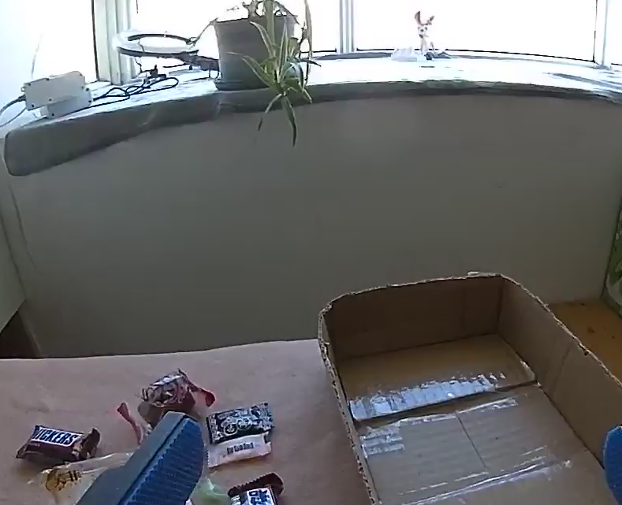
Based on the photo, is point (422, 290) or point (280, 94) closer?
point (422, 290)

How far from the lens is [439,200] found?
799 millimetres

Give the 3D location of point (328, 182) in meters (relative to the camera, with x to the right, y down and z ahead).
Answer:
(0.027, -0.113, 0.782)

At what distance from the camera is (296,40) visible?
59.3 cm

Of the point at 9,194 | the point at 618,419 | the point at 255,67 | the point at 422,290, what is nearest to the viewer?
the point at 618,419

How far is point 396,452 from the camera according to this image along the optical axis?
12.27 inches

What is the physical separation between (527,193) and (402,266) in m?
0.26

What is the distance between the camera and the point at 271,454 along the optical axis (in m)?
0.33

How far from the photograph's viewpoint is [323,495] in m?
0.29

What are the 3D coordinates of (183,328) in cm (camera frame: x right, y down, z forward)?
(-24.3, 13.8, 88.7)

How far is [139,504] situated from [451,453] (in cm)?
27.4

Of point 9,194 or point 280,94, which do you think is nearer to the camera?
point 280,94

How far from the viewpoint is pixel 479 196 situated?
2.619 feet

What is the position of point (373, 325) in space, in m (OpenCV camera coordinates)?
(0.052, 0.062, 0.406)

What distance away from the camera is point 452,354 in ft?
1.32

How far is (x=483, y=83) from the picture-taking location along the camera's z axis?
71.6cm

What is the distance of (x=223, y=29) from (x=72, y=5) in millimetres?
793

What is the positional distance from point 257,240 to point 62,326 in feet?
1.48

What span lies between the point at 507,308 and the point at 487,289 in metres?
0.03

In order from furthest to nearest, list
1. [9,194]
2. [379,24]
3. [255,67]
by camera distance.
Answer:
[379,24]
[9,194]
[255,67]

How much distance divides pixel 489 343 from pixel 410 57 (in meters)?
1.09

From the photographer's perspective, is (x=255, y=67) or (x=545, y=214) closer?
(x=255, y=67)

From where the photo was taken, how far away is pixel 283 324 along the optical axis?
889 mm
